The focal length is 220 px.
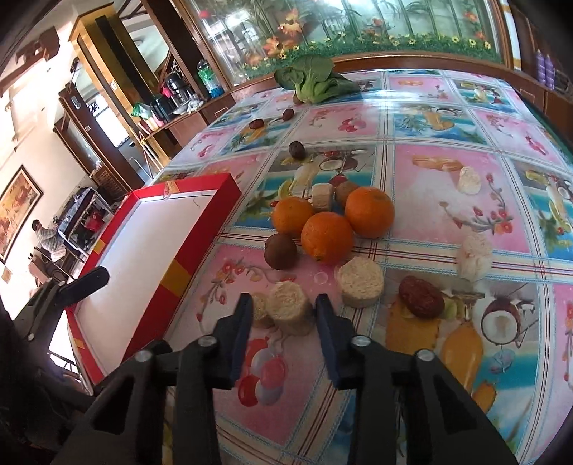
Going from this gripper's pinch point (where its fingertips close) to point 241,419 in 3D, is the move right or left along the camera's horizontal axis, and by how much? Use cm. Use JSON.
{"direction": "left", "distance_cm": 2.7}

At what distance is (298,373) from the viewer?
0.110 meters

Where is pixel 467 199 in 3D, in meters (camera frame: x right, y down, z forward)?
(0.149, -0.035, 0.131)

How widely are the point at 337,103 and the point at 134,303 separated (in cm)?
42.7

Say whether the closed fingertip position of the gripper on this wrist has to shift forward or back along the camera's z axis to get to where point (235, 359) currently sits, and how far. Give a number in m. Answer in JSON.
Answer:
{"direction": "back", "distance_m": 0.056}

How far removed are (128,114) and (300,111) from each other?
83.59 inches

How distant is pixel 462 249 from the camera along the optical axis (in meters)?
0.101

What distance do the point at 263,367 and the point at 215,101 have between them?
61.16 inches

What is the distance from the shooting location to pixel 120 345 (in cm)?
16.3

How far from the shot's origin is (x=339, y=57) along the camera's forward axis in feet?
2.740

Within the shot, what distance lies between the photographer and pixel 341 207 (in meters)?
0.165

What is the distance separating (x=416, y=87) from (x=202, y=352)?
48.8 centimetres

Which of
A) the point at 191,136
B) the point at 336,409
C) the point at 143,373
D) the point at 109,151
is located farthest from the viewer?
the point at 109,151

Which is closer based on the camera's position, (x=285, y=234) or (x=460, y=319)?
(x=460, y=319)

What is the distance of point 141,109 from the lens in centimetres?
135.8

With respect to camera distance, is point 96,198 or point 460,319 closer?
point 460,319

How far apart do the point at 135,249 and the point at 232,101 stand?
4.576 ft

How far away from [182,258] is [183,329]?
6.1cm

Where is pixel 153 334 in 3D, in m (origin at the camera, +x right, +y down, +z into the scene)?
(-0.109, 0.077, 0.148)

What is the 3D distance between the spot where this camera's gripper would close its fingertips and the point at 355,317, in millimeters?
43

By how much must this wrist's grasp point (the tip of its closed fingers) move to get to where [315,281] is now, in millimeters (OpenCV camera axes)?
(20, -10, 16)

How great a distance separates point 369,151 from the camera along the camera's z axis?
8.21 inches

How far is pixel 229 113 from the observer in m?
0.525

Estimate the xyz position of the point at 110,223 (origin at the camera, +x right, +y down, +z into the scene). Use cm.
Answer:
(-31.2, -3.3, 30.4)

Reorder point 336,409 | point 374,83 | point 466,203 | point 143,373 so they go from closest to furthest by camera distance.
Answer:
1. point 143,373
2. point 336,409
3. point 466,203
4. point 374,83

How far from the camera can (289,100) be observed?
1.405ft

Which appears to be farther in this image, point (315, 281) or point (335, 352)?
point (315, 281)
